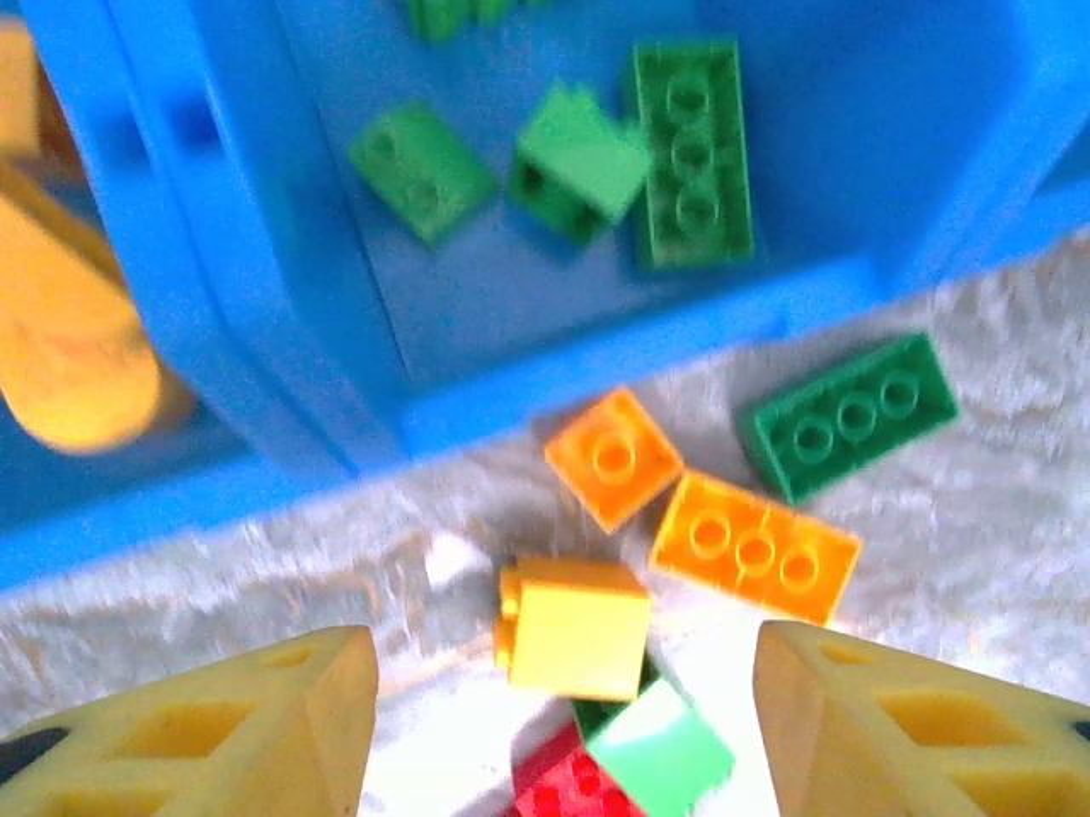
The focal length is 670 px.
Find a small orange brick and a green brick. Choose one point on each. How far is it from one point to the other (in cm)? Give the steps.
Small orange brick: pixel (615, 458), depth ≈ 20.4 cm
Green brick: pixel (872, 404), depth ≈ 21.2 cm
Gap across the image ≈ 8.4 cm
Depth gap = 21.2 − 20.4 = 0.8 cm
Straight-line distance = √(gap across the image² + depth gap²) = √(8.4² + 0.8²) = 8.4 cm
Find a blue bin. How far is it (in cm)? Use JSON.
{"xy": [229, 160], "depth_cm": 10.0}
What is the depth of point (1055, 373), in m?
0.24
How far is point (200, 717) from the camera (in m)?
0.07
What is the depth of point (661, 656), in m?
0.23
